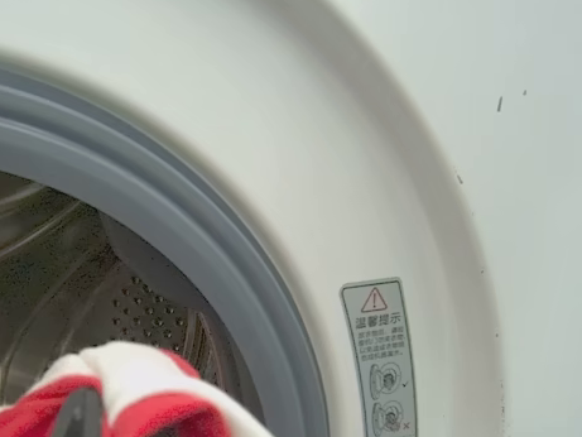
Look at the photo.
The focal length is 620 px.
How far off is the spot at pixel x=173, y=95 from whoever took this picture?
Approx. 0.198 metres.

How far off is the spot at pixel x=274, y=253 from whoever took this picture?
Approx. 0.229 metres.

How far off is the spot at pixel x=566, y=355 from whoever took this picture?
Approx. 0.281 metres.

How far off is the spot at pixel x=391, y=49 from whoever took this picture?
Approx. 0.222 metres.

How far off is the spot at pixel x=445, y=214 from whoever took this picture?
Approx. 0.247 metres.

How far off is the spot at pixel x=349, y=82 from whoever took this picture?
Approx. 0.226 metres.

